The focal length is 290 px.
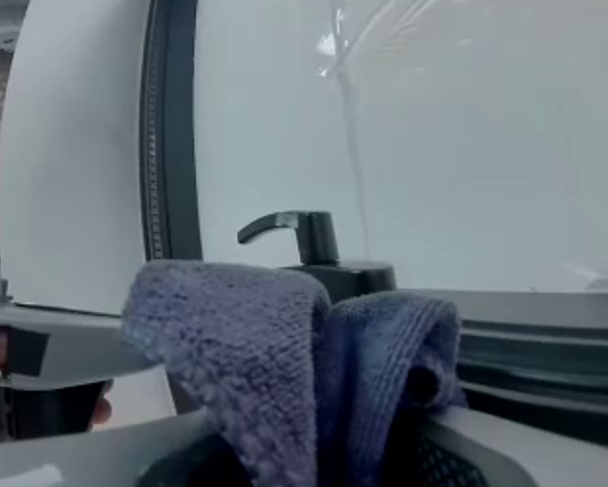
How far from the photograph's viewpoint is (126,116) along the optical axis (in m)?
0.56

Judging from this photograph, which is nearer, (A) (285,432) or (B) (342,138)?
(A) (285,432)

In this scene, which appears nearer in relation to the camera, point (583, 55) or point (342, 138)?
point (583, 55)

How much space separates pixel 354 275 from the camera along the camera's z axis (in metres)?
0.16

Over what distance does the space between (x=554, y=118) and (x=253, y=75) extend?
33.5 cm

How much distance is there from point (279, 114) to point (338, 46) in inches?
3.94

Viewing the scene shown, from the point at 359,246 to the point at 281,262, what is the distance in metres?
0.12

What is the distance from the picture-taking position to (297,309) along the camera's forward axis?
0.08 m

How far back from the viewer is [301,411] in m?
0.07

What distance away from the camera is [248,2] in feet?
1.17

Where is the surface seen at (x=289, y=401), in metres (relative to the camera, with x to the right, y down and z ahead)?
(-0.004, 0.039, 0.068)

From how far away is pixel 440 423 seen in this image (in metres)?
0.07

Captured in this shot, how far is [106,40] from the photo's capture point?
0.53m

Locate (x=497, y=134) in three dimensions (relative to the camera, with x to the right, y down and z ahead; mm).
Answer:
(102, -60, 134)

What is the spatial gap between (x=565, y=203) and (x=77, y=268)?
2.286ft

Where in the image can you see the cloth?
[308, 368]

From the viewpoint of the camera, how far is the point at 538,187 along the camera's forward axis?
0.12 meters

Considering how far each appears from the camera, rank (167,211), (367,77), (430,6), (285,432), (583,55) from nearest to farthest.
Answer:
(285,432), (583,55), (430,6), (367,77), (167,211)
